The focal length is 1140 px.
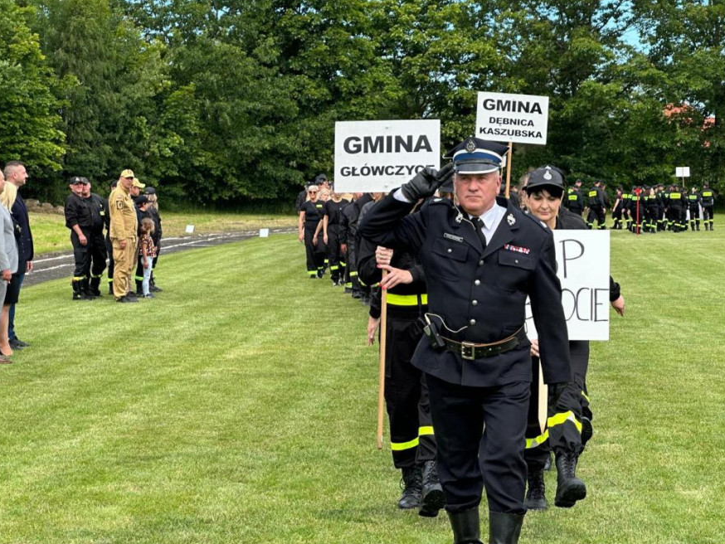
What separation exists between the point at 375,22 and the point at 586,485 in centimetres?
6673

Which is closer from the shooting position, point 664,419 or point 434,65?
point 664,419

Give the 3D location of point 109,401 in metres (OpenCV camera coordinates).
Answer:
(-2.30, 1.18, 10.39)

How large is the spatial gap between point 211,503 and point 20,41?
57208 millimetres

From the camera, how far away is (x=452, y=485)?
5606mm

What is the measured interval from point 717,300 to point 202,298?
8.77m

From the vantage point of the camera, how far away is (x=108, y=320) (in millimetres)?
16580

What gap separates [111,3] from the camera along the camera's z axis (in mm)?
71850

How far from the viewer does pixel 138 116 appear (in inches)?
2625

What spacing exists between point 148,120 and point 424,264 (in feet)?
211

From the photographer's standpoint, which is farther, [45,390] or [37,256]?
[37,256]

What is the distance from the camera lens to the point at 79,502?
22.8ft

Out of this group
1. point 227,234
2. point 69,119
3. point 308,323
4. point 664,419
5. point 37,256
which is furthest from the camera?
point 69,119

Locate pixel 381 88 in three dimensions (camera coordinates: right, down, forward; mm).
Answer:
(1152, -11327, 70061)

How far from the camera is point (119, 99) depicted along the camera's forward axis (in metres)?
64.7

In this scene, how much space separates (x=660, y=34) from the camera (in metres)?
71.5

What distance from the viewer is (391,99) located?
232 ft

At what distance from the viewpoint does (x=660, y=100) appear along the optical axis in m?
69.1

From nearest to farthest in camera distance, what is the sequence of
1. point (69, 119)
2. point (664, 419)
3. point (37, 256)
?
point (664, 419), point (37, 256), point (69, 119)

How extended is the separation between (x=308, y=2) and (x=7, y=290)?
196 ft

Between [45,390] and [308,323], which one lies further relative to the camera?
[308,323]

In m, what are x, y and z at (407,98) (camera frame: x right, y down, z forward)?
(2.87, -11.01, 71.97)

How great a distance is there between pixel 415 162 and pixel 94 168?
186 ft
